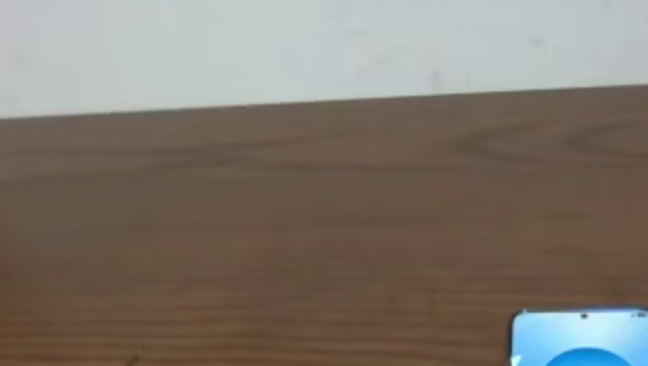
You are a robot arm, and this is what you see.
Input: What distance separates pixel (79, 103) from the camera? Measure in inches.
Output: The camera is 27.4 in from pixel (79, 103).
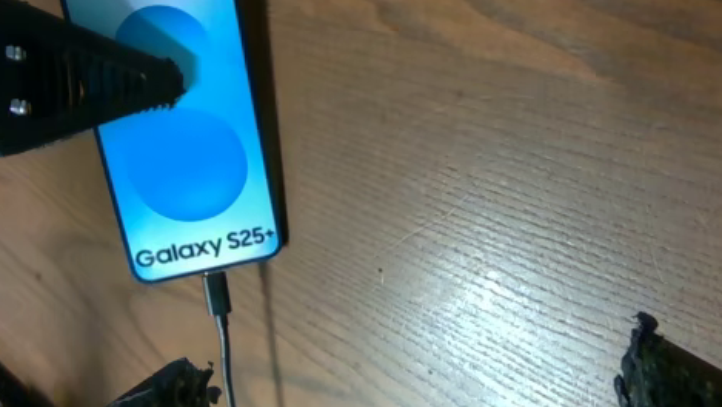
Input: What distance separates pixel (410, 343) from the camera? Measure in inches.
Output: The camera is 9.4 in from pixel (410, 343).
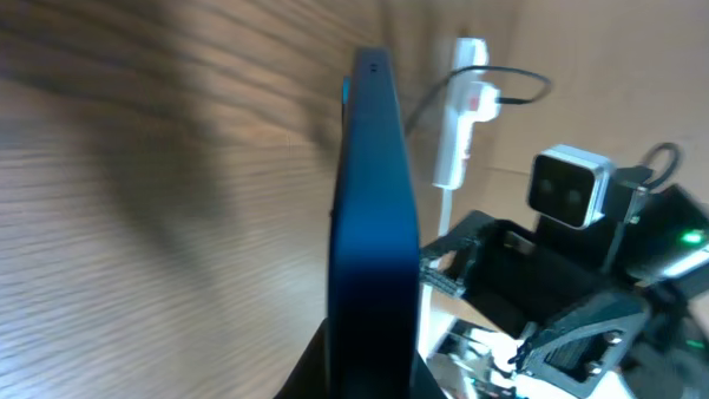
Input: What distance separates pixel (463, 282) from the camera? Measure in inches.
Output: The camera is 10.6 in from pixel (463, 282).
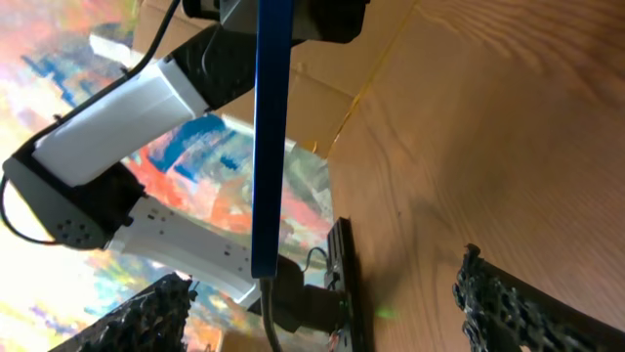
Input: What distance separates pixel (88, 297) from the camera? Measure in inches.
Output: The camera is 57.8 in from pixel (88, 297).
